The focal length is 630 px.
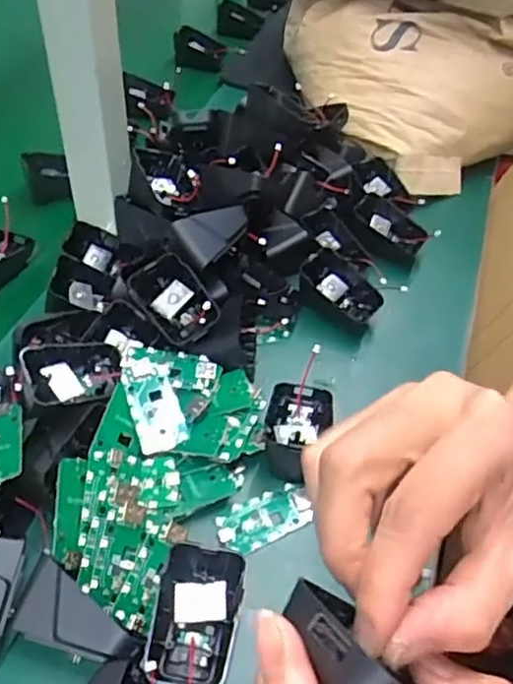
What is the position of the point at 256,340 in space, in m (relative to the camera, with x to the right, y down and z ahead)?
(0.000, -0.002, 0.509)

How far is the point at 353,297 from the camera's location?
540mm

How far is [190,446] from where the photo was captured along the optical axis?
414mm

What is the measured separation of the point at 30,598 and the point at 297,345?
269mm

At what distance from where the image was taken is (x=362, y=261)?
0.567 meters

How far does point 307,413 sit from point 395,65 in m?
0.427

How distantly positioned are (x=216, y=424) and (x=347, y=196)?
282 millimetres

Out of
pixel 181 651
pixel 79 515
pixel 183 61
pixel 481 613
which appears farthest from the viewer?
pixel 183 61

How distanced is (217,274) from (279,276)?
0.077 meters

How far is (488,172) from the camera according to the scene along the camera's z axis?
71.1cm

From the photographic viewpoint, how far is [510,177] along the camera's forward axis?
0.676m

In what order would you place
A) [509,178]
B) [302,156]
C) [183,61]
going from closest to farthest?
[302,156]
[509,178]
[183,61]

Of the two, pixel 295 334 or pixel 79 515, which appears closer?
pixel 79 515

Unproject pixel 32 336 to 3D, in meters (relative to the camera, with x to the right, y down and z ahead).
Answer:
(-0.155, -0.004, 0.440)

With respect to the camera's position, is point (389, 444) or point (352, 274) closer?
point (389, 444)

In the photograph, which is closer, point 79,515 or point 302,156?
point 79,515

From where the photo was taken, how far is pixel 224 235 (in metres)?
0.482

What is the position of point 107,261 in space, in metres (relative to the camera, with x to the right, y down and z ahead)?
(-0.128, -0.070, 0.546)

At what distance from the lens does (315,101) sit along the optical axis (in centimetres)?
71.9

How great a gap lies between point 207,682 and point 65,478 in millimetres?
140

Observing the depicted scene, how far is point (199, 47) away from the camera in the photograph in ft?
2.773

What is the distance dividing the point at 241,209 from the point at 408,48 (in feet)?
1.084

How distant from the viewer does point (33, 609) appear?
33.7cm
